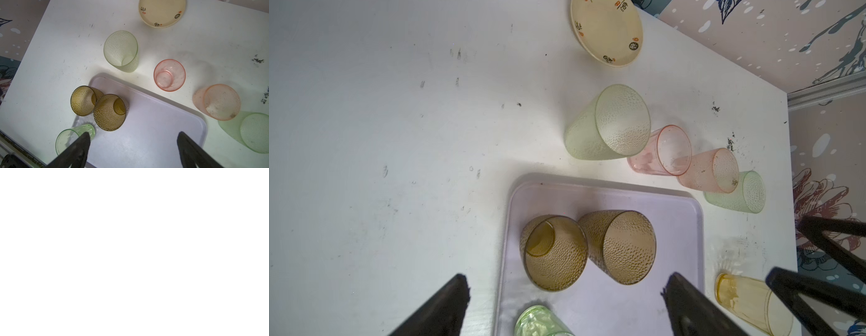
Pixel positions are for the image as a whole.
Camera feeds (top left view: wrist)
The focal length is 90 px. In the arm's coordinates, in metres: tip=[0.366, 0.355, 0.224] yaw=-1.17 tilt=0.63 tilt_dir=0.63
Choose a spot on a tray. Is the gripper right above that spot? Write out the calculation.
Tray: pixel (160, 116)
Where the gripper would land: (145, 110)
Gap right in the image ≈ 0.045 m
Gap up in the image ≈ -0.016 m
Image right, in the arm's axes = (cos(yaw), sin(yaw)) = (cos(-1.17), sin(-1.17)) = (0.390, -0.921)
Image up, in the arm's axes = (-sin(yaw), cos(yaw)) = (0.921, 0.390)
Move = gap right · image right + gap up · image up = 0.045 · (0.390, -0.921) + (-0.016) · (0.921, 0.390) = (0.003, -0.048) m
Goal = tip + move = (0.366, 0.355) + (0.003, -0.048) = (0.369, 0.307) m
Length of the move = √(0.003² + (-0.048)²) = 0.048 m
Lined up (within 0.02 m)? 0.048 ≥ 0.02, so no
